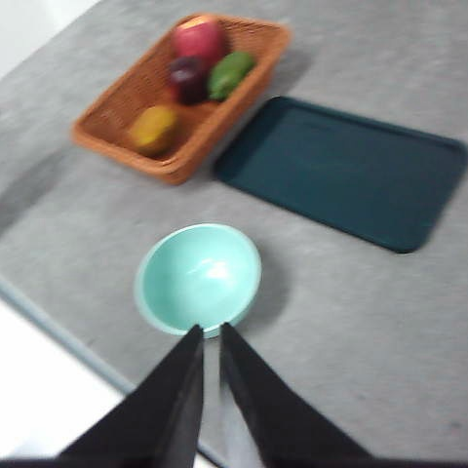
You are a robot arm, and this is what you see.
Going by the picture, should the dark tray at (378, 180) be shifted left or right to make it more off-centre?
Right
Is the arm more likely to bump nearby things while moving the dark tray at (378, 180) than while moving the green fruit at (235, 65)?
Yes
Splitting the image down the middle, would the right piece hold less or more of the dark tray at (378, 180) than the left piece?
More
